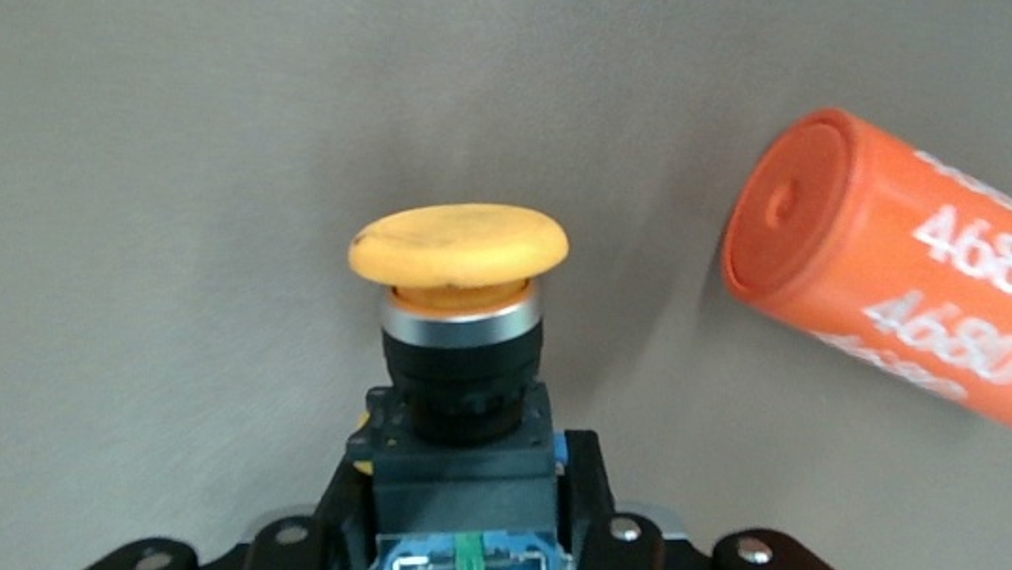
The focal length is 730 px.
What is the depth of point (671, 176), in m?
0.175
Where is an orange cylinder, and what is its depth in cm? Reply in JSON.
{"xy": [863, 242], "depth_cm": 13.5}
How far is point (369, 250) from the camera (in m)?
0.122
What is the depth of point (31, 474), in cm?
17.9
